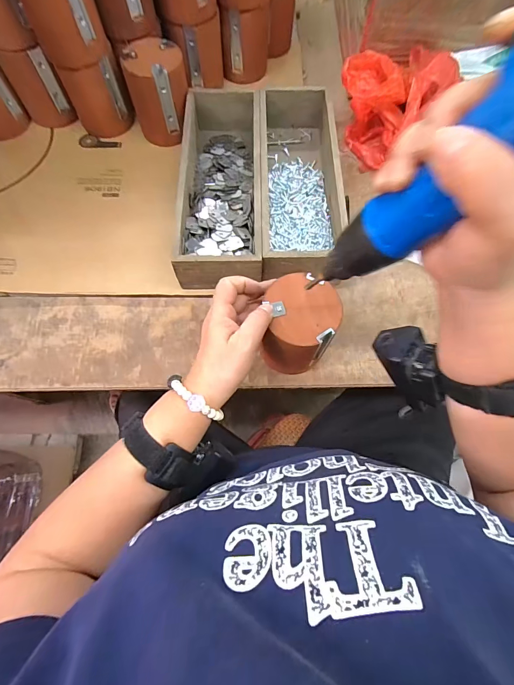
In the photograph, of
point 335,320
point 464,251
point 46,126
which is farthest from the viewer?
point 46,126

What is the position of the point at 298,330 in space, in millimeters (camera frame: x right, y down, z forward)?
(39, -11, 320)

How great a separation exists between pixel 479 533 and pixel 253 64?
26.31 inches

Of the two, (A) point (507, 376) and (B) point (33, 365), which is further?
(B) point (33, 365)

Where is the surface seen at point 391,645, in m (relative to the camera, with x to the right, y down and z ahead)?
(0.052, 0.117, 0.131)

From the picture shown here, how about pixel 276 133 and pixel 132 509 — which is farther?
pixel 276 133

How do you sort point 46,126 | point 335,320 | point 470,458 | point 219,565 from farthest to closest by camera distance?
point 46,126
point 335,320
point 470,458
point 219,565

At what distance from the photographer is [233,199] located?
44.5 cm

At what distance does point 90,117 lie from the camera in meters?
0.49

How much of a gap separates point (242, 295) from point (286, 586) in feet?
0.78

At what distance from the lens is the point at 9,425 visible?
3.289 ft

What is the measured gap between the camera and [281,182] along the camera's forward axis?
0.48 meters

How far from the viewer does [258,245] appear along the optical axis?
0.38 metres

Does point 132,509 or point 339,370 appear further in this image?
point 339,370

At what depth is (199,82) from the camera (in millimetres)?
528

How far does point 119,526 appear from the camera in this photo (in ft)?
0.83

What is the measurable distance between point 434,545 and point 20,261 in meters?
0.52

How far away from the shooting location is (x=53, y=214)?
1.531 feet

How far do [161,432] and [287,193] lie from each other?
0.36 meters

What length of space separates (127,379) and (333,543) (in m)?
0.30

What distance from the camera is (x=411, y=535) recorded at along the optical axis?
0.18 meters

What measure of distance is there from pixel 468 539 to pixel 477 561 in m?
0.01

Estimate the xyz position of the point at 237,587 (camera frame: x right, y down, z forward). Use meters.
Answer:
(-0.009, 0.120, 0.166)
